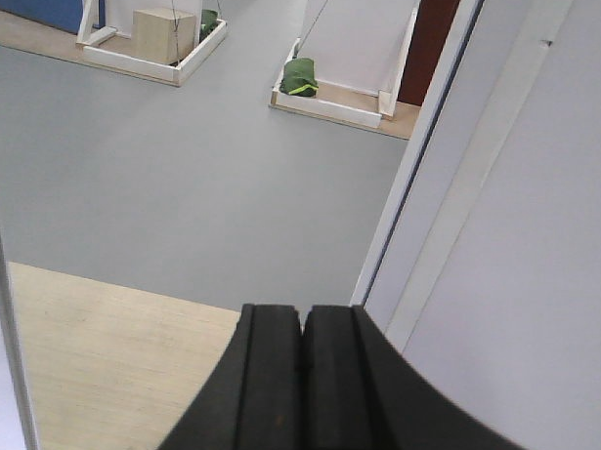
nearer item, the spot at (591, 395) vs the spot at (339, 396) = The spot at (339, 396).
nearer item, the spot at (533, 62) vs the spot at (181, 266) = The spot at (533, 62).
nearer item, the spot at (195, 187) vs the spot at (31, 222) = The spot at (31, 222).
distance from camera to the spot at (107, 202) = 1.68 meters.
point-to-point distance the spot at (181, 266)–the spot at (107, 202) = 0.41 meters.
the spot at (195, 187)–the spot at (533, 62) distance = 1.59 meters.
